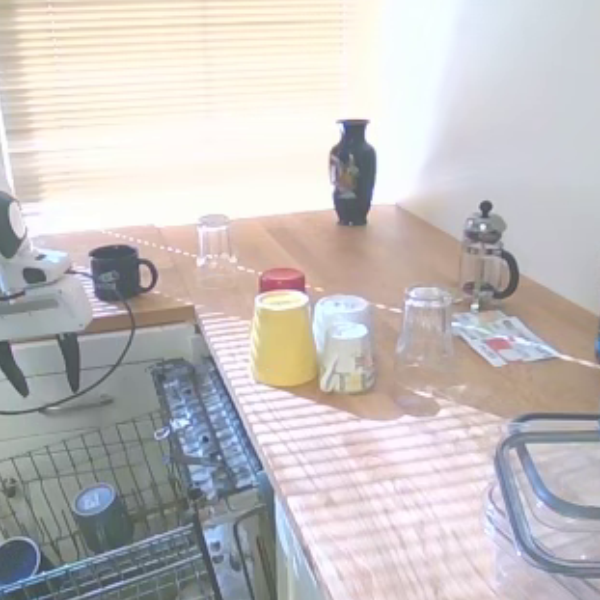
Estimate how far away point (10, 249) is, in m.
0.936
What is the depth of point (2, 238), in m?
0.918
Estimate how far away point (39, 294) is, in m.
1.039
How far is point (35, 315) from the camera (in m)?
1.059
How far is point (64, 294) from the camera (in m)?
1.026
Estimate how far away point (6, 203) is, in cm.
93.4
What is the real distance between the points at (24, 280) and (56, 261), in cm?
5.2
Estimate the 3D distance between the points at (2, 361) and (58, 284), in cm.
17.6
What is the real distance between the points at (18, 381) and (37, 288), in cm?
17.3
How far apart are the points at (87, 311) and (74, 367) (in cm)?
9.5
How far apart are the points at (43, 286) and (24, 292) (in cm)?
3.8
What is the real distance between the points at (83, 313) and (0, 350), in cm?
15.3
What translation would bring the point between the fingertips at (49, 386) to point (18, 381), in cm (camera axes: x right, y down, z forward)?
-4.5, -0.9, -0.5
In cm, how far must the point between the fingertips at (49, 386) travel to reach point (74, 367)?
5.8
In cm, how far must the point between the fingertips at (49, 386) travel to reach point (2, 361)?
7.7
